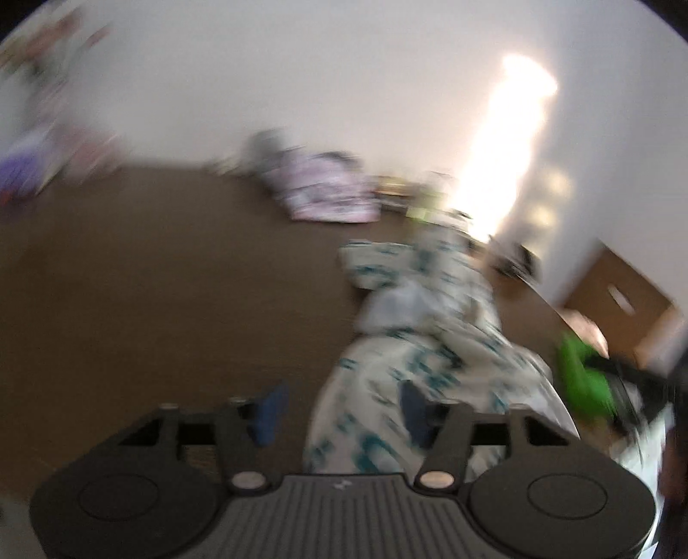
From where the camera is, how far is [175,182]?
1.789ft

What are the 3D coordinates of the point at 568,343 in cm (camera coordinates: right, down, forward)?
(33.5, 5.0, 39.3)

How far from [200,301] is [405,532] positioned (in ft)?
0.885

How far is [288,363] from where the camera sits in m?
0.239

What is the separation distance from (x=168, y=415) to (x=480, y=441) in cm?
9.6

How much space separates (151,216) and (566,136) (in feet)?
3.964

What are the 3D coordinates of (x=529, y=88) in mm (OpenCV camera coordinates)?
(570, -683, 681)

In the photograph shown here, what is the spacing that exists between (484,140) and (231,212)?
0.751 m

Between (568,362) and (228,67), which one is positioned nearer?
(568,362)

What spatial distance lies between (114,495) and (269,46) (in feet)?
2.775

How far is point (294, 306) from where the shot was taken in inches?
11.93

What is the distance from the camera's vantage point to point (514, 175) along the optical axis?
857 millimetres

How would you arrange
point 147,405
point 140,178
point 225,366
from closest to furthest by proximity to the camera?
point 147,405 → point 225,366 → point 140,178

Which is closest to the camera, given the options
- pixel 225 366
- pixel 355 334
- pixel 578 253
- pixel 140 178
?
pixel 225 366

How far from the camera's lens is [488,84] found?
0.675m

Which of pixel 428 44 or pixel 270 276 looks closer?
pixel 270 276

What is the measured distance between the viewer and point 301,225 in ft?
1.627

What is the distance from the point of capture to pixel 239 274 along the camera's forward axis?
0.325 metres

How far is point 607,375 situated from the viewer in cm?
31.4

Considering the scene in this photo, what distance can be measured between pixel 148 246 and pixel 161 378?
208 mm

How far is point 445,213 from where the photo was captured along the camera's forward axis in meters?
0.785

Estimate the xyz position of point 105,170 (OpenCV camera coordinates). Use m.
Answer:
(-0.523, -0.307, 0.503)
